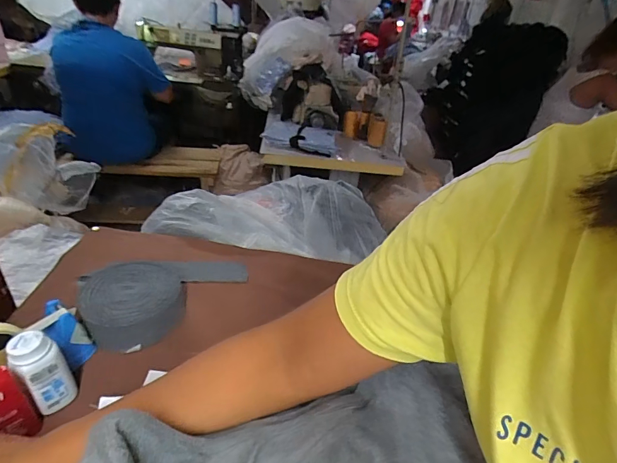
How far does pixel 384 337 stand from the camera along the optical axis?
29.0cm

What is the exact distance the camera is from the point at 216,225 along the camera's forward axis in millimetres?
720

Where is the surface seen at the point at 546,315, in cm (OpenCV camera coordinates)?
(12.9, 4.6, 20.5)

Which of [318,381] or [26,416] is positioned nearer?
[318,381]

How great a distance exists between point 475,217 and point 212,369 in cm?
24.7

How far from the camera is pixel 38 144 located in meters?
1.229

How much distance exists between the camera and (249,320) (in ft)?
1.886

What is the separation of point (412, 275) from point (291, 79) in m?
1.669

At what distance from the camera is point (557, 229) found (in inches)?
7.99

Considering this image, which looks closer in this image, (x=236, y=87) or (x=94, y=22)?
(x=94, y=22)

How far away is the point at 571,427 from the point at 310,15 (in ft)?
7.254

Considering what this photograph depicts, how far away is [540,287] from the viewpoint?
0.680 feet

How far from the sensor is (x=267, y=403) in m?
0.340

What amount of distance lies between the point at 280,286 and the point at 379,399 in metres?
0.287

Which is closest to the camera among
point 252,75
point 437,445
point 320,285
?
point 437,445

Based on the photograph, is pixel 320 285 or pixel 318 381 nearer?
pixel 318 381

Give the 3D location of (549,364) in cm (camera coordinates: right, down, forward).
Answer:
(13.1, 7.2, 20.5)

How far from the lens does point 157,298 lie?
51.5cm

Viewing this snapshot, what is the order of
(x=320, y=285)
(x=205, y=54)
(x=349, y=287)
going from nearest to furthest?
(x=349, y=287)
(x=320, y=285)
(x=205, y=54)

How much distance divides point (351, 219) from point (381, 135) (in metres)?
0.781

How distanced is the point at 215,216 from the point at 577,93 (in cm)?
223.0

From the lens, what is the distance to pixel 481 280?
227mm

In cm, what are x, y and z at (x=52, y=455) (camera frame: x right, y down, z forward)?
(-21.2, 18.6, 31.3)
